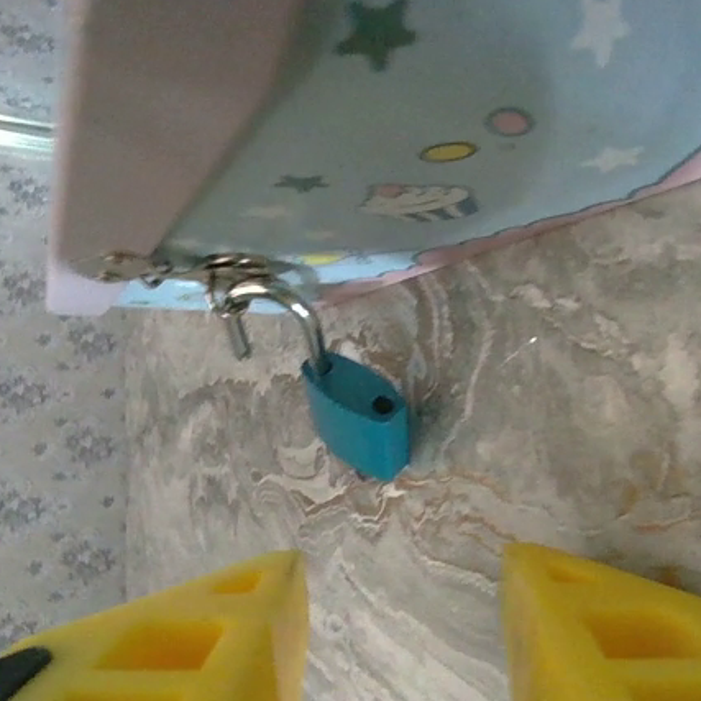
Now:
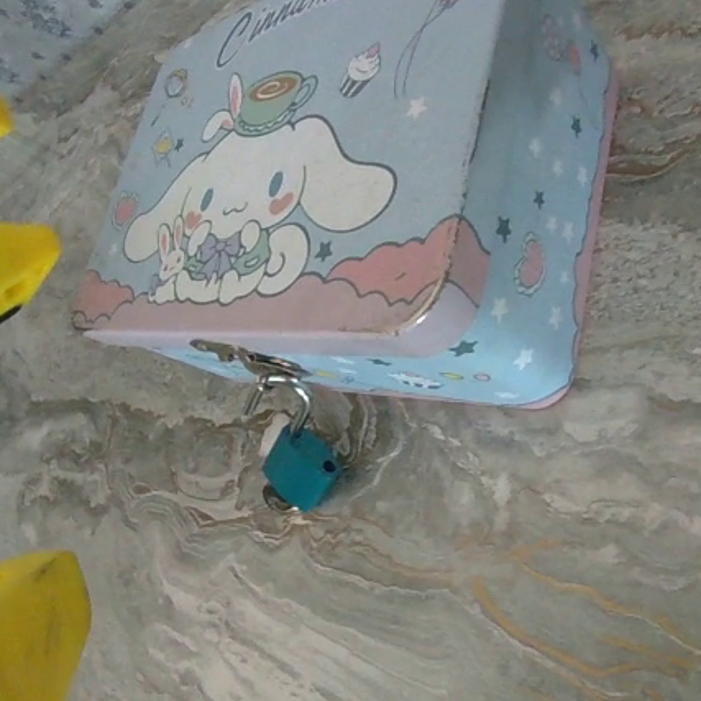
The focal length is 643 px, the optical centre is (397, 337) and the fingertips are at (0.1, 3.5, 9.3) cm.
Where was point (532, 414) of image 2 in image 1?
out of view
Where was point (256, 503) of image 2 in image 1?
[347, 473]
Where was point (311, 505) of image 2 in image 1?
[392, 468]
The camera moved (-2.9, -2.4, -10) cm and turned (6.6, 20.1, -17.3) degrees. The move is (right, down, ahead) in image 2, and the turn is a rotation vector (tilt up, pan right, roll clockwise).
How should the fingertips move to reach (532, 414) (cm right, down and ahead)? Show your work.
Match in image 1: out of view, so can't triangulate
Depth by eye: about 19.4 cm
Right of the camera = (x - centre x) * depth / focal length = (532 - 397) * 19.4 / 643 = 4.1 cm
Down from the camera = (y - centre y) * depth / focal length = (414 - 337) * 19.4 / 643 = 2.3 cm
From the fingertips = (right, down, depth) - fingertips = (4.1, 2.3, 19.4) - (0.1, 3.5, 9.3) = (4.0, -1.2, 10.1) cm
Between the fingers? no
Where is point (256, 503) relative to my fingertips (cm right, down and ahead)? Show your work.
Match in image 1: (347, 473)
Lens distortion: small
Without the rotation = (347, 473) rotated by (-6.6, -20.1, 17.3) degrees = (43, 510)
Disparity in x = 43 - 256 = -213 px
Pixels from centre = 43 - 397 = -354 px
Depth = (focal length * move right - pixels from centre * move ahead) / disparity = (643 * (-2.9) - (-354) * (-10)) / (-213) = (-1864.7 - 3540) / (-213) = -5404.7 / (-213) = 25.4 cm
Right of the camera = (x - centre x) * depth / focal length = (256 - 397) * 25.4 / 643 = -5.6 cm
Down from the camera = (y - centre y) * depth / focal length = (503 - 337) * 25.4 / 643 = 6.6 cm
From the fingertips = (right, down, depth) - fingertips = (-5.6, 6.6, 25.4) - (0.1, 3.5, 9.3) = (-5.7, 3.1, 16.1) cm
Between the fingers? no
